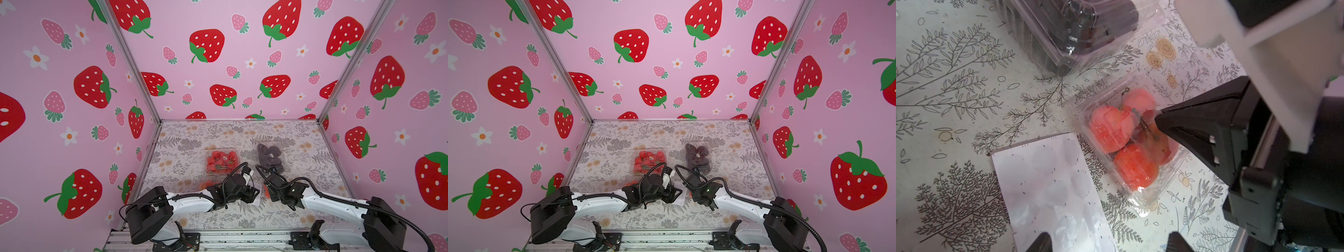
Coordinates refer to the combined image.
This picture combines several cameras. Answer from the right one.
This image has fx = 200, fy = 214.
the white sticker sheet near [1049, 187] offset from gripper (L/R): left by 2.1 inches
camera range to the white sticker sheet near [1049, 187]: 6.6 inches
